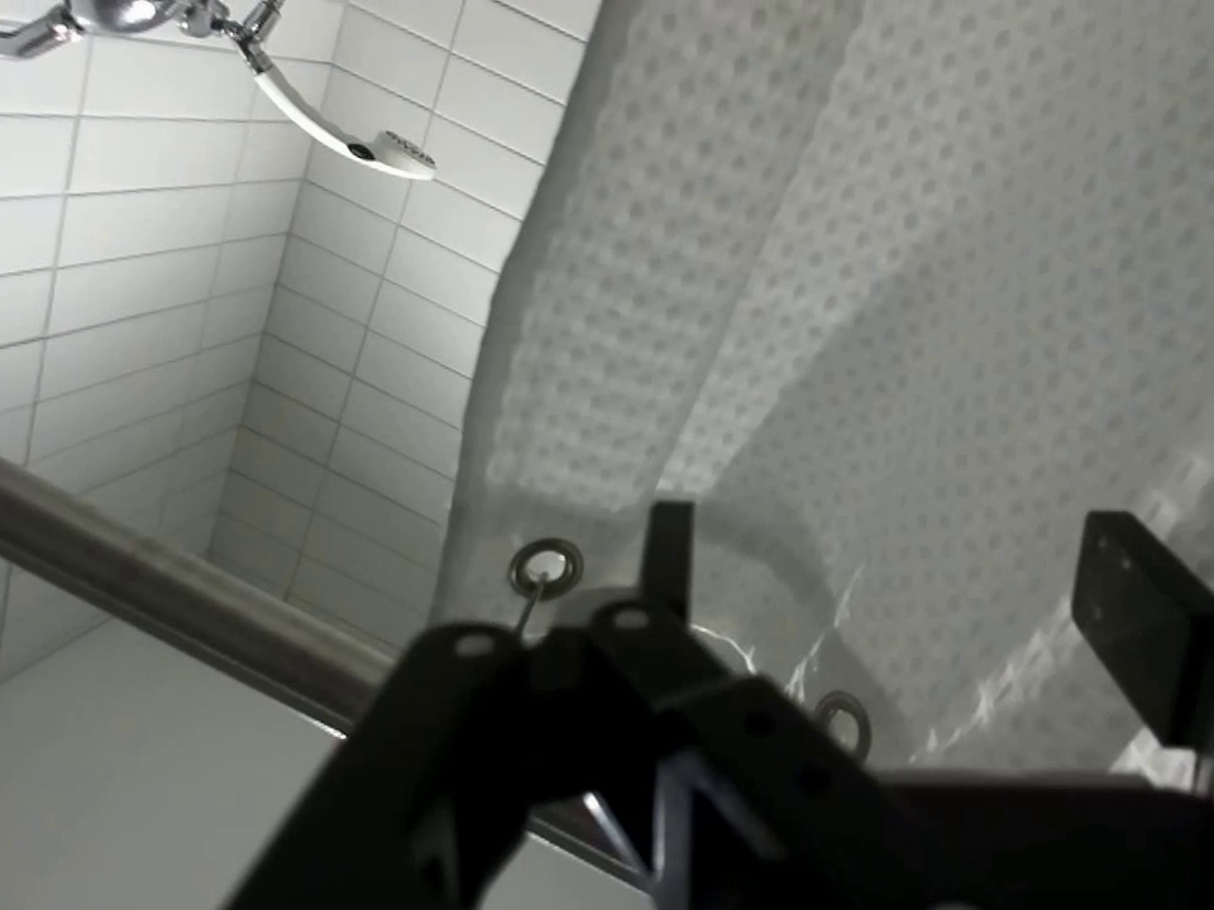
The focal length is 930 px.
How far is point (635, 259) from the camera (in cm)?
21.0
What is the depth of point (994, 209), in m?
0.227
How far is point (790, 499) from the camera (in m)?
0.260
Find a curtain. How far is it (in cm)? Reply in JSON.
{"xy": [988, 317], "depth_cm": 22.7}
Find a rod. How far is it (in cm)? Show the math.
Location: (154, 578)
Edges: (113, 614), (153, 538)
Apparent size = sqrt((153 - 113)**2 + (614 - 538)**2) = 86 px
Actual size ~ 2.4 cm
Distance = focal length * actual size / apparent size = 930 * 2.4 / 86 = 26.0 cm
